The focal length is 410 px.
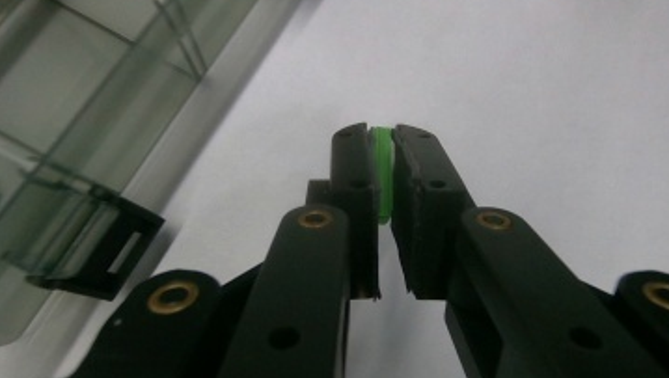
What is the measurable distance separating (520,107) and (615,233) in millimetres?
58

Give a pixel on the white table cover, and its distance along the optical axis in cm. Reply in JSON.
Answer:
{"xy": [567, 84], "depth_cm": 15.2}

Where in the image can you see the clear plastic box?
(75, 131)

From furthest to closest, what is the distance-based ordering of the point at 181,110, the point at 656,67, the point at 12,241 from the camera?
the point at 656,67 → the point at 181,110 → the point at 12,241

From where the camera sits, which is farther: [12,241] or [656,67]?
[656,67]

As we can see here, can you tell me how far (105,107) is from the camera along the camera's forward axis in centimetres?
9.6

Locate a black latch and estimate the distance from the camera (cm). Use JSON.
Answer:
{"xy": [103, 243], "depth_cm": 10.7}

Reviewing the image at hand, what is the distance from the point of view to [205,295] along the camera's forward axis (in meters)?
0.065

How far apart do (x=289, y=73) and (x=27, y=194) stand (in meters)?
0.085

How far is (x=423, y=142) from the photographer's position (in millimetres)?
106

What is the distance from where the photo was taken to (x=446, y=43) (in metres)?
0.151

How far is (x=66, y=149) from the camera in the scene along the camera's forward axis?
9.2 cm

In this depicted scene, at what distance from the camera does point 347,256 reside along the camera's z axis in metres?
0.073

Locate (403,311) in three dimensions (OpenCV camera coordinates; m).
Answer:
(0.022, 0.040, 0.128)

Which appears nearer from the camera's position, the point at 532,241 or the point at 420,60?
the point at 532,241

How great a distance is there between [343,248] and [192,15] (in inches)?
3.09

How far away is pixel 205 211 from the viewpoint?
0.429 ft

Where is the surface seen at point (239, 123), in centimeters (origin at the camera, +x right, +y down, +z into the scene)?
(-3.2, -2.2, 13.8)

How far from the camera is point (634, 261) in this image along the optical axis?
0.453 ft

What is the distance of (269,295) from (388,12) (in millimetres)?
126
